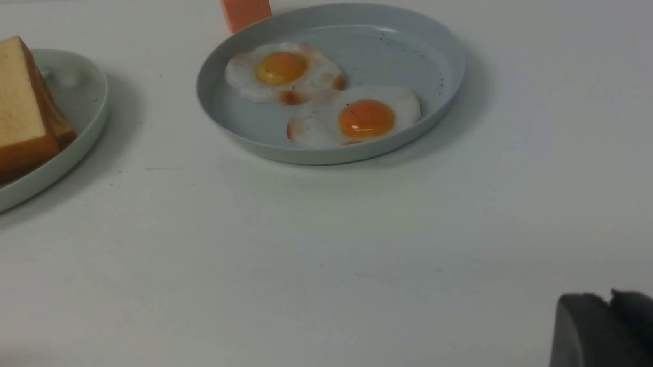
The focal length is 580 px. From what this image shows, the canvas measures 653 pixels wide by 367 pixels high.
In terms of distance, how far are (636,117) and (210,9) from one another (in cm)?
36.8

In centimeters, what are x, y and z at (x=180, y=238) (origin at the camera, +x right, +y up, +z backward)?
(-8.0, -3.1, -32.7)

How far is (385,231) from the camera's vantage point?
0.31 meters

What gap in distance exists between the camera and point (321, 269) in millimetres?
297

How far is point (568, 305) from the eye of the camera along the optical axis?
0.326 feet

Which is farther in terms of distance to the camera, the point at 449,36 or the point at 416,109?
the point at 449,36

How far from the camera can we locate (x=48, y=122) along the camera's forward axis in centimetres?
37.9

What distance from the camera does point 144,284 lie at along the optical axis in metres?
0.31

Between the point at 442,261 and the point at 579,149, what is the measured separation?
0.392 ft

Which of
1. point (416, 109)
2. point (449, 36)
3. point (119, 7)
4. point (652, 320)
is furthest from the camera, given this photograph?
point (119, 7)

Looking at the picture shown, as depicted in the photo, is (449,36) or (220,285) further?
(449,36)

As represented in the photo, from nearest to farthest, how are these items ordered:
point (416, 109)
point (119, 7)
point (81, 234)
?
1. point (81, 234)
2. point (416, 109)
3. point (119, 7)

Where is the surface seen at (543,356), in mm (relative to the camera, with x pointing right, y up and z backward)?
(94, -75, -244)

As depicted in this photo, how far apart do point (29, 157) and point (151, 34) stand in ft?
0.59

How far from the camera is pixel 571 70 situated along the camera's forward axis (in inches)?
15.69

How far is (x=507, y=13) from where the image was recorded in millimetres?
467

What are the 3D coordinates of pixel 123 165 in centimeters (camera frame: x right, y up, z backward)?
(-12.9, 1.1, -38.2)

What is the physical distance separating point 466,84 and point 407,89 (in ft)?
0.14

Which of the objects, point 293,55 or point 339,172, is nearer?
point 339,172

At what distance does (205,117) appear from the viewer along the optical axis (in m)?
0.41

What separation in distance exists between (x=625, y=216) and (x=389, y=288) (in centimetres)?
13.1

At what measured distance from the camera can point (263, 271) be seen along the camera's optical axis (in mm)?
302

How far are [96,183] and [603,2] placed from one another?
0.41 m
